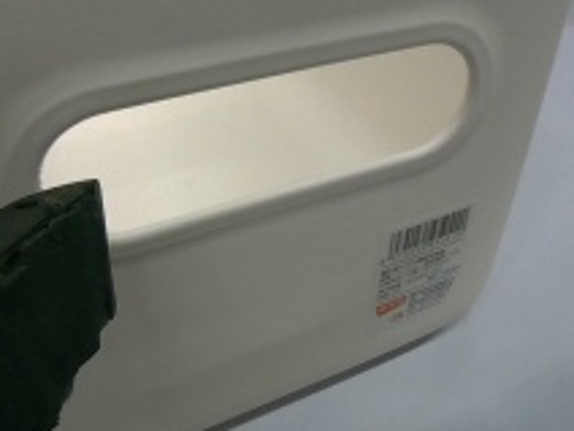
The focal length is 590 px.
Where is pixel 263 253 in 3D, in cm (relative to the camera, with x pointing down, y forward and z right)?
(0.8, 12.8, -0.5)

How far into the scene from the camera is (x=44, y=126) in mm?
92

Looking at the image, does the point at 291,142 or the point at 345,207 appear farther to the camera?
the point at 291,142

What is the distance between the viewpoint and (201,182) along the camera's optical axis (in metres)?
0.253

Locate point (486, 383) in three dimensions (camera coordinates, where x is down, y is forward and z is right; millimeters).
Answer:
(52, 179, 62)

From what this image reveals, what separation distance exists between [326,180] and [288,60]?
0.031 metres

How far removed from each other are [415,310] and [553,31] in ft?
0.272

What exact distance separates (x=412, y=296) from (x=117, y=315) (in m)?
0.078

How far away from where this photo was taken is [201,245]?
4.73 inches

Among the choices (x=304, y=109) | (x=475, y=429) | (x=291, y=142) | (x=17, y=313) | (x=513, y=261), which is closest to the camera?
(x=17, y=313)

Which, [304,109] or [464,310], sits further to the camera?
[304,109]

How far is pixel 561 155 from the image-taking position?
0.269 metres

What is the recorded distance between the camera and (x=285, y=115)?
0.295 metres

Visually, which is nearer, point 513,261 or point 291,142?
point 513,261

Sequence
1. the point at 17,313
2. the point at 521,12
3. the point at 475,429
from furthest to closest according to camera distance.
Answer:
the point at 475,429 → the point at 521,12 → the point at 17,313

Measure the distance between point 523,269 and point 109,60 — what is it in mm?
176

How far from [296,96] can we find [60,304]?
0.245m

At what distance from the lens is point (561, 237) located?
227mm

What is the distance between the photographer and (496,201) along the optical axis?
15.3cm

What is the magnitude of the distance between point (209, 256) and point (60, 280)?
0.048 metres

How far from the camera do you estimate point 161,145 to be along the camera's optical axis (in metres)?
0.277

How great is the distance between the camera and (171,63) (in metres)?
0.092

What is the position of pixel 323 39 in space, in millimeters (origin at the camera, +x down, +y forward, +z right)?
(-30, 100, 6)
